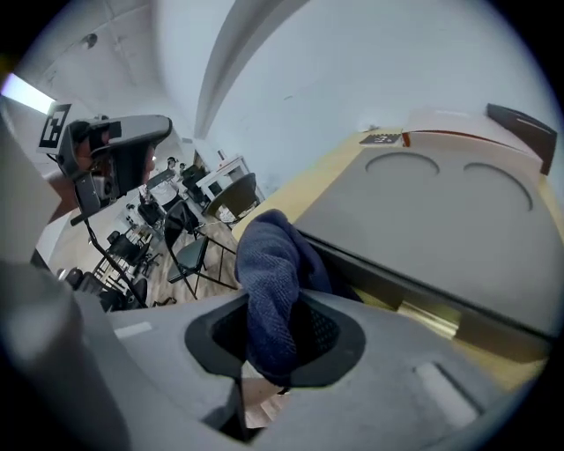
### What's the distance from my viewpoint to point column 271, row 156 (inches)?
approximately 40.9 inches

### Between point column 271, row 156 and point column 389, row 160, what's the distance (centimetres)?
approximately 105.2 centimetres

